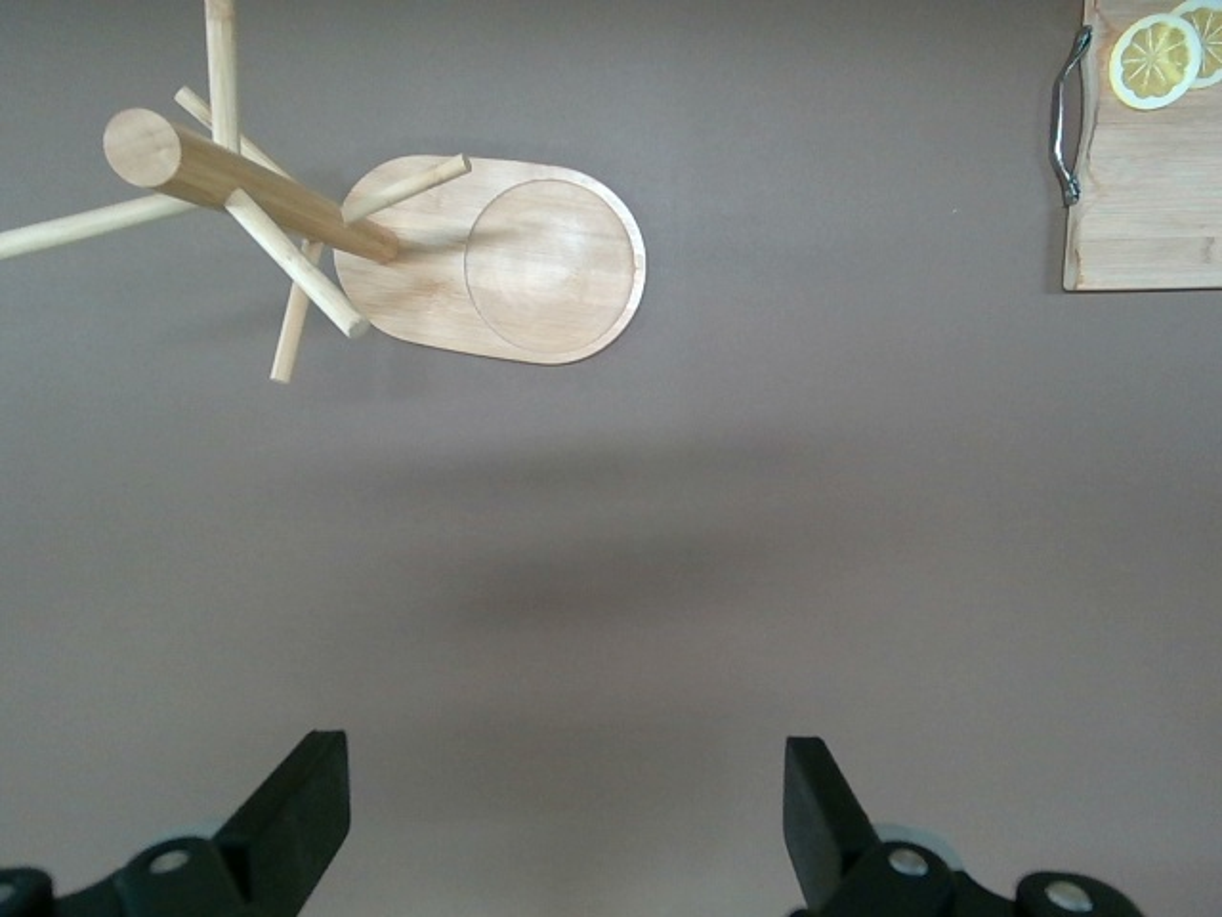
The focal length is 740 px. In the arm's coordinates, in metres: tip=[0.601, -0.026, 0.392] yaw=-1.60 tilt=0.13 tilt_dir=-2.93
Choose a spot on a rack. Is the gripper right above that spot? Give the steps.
Rack: pixel (440, 237)
Spot straight below the gripper: (585, 437)
Offset right in the image ≈ -0.096 m
Offset up in the image ≈ 0.141 m
Image right, in the arm's axes = (cos(yaw), sin(yaw)) = (cos(-1.60), sin(-1.60)) = (-0.029, -1.000)
Image up, in the arm's axes = (-sin(yaw), cos(yaw)) = (1.000, -0.029)
Move = offset right × image right + offset up × image up = -0.096 × (-0.029, -1.000) + 0.141 × (1.000, -0.029) = (0.144, 0.092) m
Goal = tip + move = (0.601, -0.026) + (0.144, 0.092) = (0.745, 0.066) m
Distance to move = √(0.144² + 0.092²) = 0.171 m
Lined up (within 0.02 m)? 0.171 ≥ 0.02, so no
